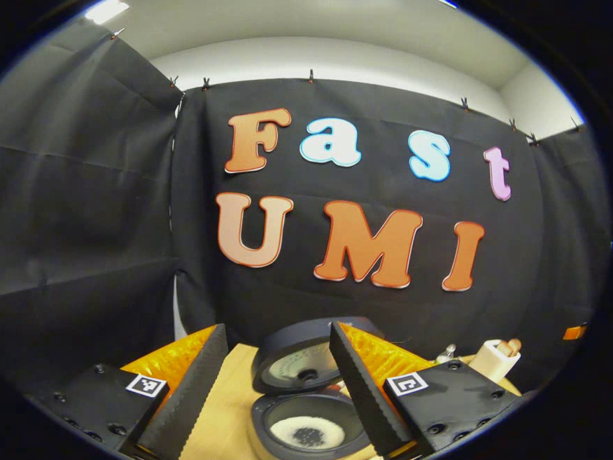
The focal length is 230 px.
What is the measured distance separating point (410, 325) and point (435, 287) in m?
0.20

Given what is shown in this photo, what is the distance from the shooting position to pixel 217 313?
3.219 ft

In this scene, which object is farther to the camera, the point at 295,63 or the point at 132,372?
the point at 295,63

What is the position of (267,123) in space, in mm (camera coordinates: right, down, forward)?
(-152, -520, 849)

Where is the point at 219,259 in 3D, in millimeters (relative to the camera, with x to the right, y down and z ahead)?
(-381, 148, 921)

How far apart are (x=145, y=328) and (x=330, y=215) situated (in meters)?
0.94

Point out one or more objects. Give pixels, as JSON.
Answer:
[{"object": "rice cooker", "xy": [308, 432]}]

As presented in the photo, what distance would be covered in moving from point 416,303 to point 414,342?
0.685ft

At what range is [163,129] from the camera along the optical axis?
77.4cm

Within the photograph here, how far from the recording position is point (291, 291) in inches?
33.01

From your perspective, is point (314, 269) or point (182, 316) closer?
point (314, 269)

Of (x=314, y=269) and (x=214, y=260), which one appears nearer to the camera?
(x=314, y=269)

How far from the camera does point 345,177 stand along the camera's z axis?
0.81 m

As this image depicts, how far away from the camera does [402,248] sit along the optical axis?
2.549ft

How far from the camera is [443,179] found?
0.77 m

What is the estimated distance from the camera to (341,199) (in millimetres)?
808

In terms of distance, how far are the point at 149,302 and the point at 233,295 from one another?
37.7 cm

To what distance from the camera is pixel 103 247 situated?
498 millimetres
